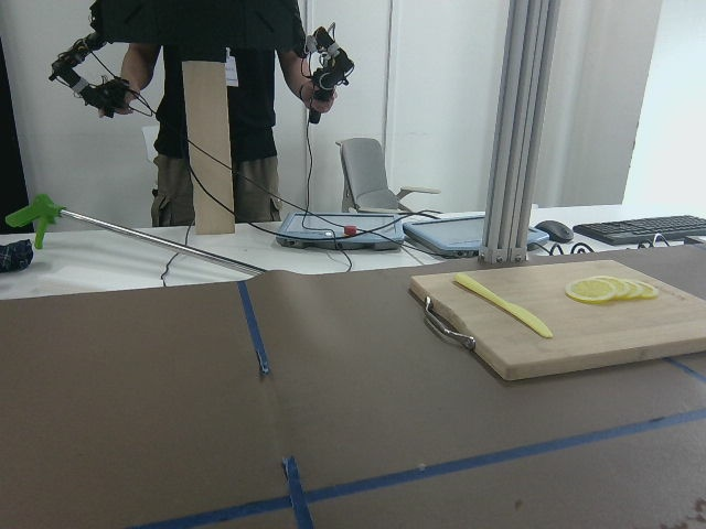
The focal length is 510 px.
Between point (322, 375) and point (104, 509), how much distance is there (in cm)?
20.8

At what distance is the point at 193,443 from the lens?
0.385m

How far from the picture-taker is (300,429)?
405 mm

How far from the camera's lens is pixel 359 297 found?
2.143 feet

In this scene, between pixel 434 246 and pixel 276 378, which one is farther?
pixel 434 246

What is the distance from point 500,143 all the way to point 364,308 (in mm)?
307

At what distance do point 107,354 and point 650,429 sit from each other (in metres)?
0.493

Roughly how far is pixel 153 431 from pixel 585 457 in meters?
0.327

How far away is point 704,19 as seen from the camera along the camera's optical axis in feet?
7.255

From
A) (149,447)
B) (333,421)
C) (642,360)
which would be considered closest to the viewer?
(149,447)

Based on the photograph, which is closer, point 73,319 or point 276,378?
point 276,378

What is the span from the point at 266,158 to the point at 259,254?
646 mm

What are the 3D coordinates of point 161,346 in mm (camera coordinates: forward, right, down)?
(522, -195, 81)

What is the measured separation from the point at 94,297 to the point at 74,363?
0.162 meters

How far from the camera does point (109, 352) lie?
1.673 feet

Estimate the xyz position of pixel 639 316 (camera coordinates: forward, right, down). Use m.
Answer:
(0.576, 0.321, 0.056)

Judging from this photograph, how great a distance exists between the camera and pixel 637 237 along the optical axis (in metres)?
1.264

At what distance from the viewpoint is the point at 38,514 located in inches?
12.56

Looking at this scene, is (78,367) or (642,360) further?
(642,360)

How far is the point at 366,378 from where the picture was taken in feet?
1.561

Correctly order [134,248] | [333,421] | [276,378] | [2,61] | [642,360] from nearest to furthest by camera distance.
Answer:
[333,421]
[276,378]
[642,360]
[134,248]
[2,61]

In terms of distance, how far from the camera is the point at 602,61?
7.885 feet

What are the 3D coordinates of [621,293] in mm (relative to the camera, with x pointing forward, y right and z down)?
(618, 323, 32)
